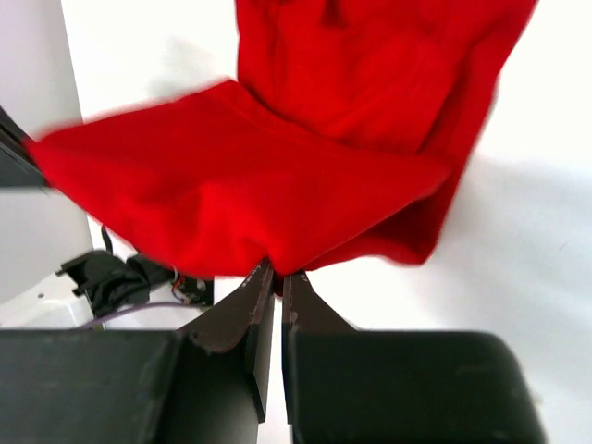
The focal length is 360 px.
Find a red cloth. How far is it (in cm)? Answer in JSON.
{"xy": [356, 64], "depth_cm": 27.2}
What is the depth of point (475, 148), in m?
0.25
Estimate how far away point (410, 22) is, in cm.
24.3
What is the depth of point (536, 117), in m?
0.22
